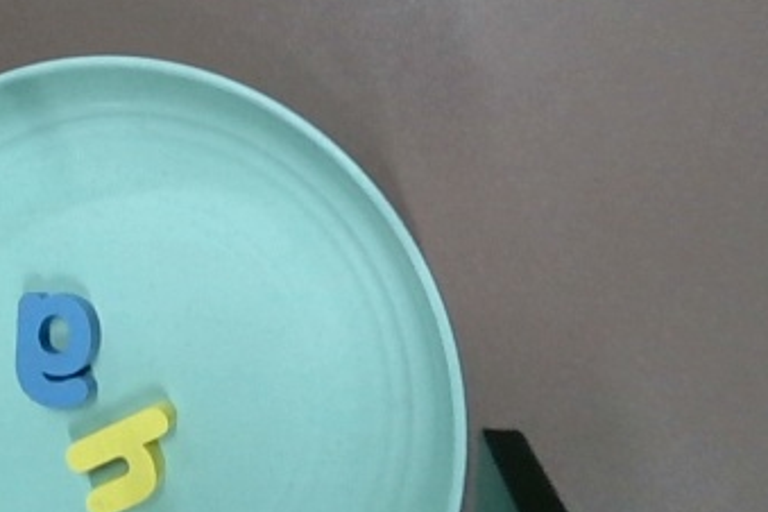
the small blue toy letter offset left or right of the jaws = 0.056 m left
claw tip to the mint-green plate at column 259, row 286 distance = 0.096 m
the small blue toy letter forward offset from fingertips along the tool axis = 0.096 m
